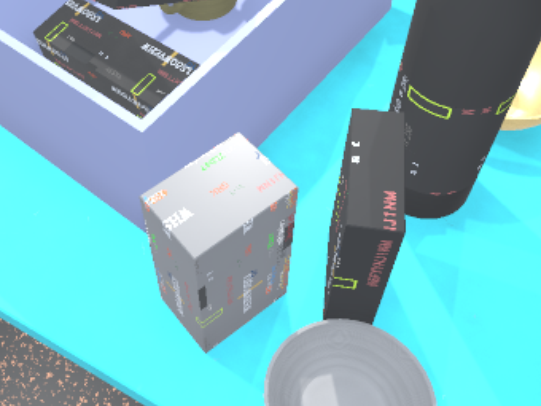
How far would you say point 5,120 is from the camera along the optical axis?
69.0 cm

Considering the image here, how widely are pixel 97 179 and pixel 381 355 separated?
11.30 inches

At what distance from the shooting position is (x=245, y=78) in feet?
1.96

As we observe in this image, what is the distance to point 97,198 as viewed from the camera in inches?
26.31

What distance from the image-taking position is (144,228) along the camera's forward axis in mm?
643

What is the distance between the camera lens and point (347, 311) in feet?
1.85

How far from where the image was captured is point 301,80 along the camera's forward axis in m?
0.71

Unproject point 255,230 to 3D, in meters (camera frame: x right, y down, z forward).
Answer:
(-0.011, 0.018, 0.484)

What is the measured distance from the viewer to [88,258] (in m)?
0.63

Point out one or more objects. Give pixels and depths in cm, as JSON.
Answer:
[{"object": "box", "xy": [221, 239], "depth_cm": 46.0}, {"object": "bottle", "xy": [473, 43], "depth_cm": 48.6}]

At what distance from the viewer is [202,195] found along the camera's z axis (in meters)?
0.48

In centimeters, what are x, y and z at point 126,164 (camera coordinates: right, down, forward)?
(-11.9, -3.1, 56.2)
